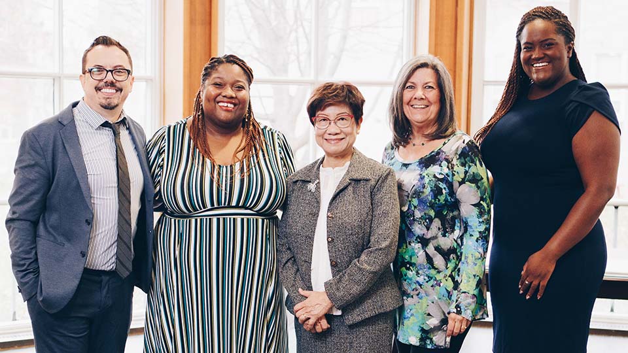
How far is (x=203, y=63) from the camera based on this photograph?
346 centimetres

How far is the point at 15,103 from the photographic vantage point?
131 inches

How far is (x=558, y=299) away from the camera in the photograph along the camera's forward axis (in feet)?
6.13

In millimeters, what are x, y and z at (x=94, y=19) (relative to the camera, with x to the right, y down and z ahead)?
(-1294, -924, 3422)

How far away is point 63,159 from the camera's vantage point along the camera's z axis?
187 cm

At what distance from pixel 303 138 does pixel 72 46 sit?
4.91ft

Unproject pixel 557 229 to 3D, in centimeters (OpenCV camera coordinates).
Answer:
(78, 17, 187)

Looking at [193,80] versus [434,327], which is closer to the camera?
[434,327]

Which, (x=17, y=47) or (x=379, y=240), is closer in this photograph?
(x=379, y=240)

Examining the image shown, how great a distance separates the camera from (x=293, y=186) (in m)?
2.00

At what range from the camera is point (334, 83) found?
1973 mm

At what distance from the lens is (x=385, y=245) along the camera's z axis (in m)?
1.81

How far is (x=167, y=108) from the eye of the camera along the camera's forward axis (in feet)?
11.6

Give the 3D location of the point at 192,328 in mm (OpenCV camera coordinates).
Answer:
(-416, 521, 1989)

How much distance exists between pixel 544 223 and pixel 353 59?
7.12 ft

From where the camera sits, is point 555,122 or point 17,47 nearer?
point 555,122

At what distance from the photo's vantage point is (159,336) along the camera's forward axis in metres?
2.03

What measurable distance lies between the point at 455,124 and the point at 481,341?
205cm

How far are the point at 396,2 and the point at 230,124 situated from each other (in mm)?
2151

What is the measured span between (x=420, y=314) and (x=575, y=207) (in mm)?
589

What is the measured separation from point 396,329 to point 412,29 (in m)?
2.39
